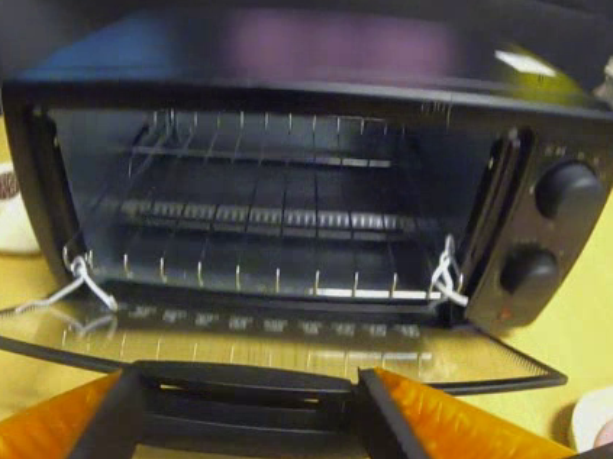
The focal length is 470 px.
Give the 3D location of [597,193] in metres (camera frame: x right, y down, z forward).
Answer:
(0.165, -0.019, 0.231)

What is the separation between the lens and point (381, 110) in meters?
0.210

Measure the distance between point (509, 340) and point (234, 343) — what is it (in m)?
0.205

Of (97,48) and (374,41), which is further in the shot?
(374,41)

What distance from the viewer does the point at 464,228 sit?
0.894 ft

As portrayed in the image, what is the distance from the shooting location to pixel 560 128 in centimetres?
21.6

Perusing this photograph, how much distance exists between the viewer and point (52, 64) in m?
0.226

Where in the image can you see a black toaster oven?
(307, 177)

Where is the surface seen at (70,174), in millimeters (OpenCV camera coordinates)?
(-137, -35, 250)

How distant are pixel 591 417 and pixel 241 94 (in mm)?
323

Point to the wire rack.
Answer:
[264,220]

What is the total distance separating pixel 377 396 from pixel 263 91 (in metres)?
0.153

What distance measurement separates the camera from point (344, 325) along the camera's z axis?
337mm

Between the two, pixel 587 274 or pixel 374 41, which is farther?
pixel 587 274

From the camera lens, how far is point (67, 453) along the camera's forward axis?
3.49 inches

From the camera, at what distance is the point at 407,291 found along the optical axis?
309 mm

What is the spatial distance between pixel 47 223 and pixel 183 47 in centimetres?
14.8

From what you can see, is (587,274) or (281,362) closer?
(281,362)

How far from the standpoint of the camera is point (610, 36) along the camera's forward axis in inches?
29.10
